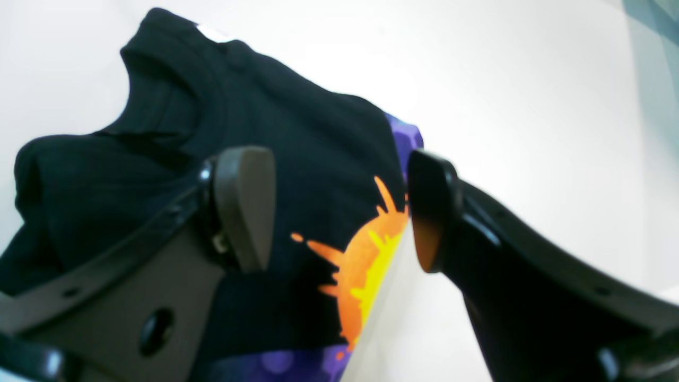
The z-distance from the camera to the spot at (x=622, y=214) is 24.6 cm.
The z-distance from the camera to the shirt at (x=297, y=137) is 16.1 cm.
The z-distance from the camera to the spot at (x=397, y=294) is 20.2 cm.
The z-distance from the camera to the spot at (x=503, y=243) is 6.5 cm.
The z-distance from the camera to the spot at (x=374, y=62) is 28.7 cm.
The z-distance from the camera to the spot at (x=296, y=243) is 13.7 cm.
